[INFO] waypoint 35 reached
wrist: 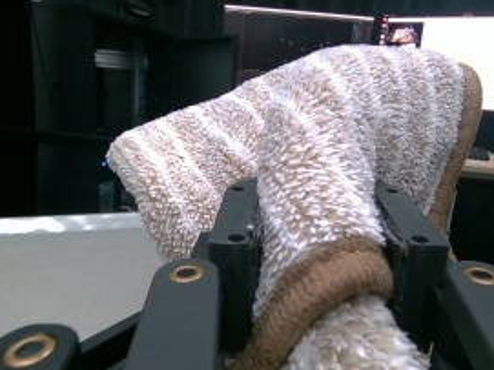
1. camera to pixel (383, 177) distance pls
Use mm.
Roughly 123 mm.
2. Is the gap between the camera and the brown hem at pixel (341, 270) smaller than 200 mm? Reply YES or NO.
YES.
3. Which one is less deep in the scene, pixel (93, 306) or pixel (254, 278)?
Pixel (254, 278).
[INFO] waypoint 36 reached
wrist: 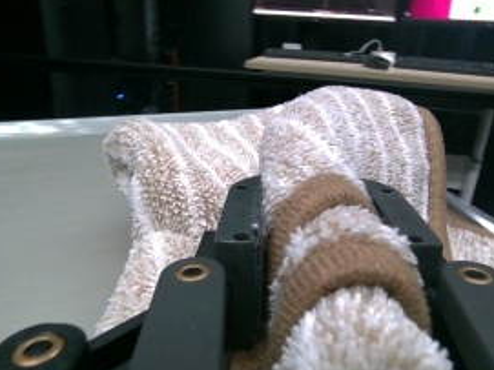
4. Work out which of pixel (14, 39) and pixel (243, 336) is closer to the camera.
Pixel (243, 336).
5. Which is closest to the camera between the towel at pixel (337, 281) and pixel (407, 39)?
The towel at pixel (337, 281).
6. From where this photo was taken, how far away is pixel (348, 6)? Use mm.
Roughly 1477 mm.
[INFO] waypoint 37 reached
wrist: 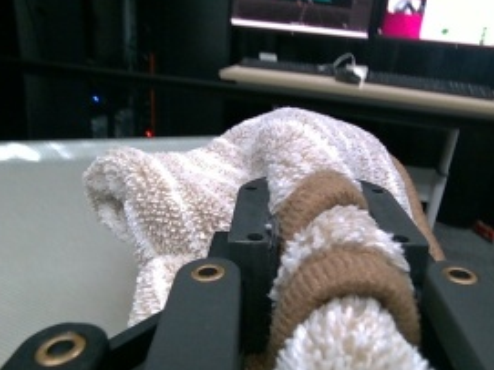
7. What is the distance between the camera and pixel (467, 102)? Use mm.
Roughly 1149 mm.
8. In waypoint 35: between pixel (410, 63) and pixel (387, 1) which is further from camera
Pixel (387, 1).
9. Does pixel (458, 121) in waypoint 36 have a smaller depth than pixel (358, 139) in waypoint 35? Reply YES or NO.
NO.
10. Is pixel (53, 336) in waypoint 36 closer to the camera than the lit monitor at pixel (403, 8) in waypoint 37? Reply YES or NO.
YES.
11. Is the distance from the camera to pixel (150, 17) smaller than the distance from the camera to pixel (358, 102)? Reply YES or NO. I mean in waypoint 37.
NO.
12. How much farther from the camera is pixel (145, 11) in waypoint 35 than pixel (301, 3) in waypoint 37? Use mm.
228 mm.
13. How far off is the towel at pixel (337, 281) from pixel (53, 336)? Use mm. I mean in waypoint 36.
Roughly 46 mm.
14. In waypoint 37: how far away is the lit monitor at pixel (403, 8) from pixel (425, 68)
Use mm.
Roughly 300 mm.
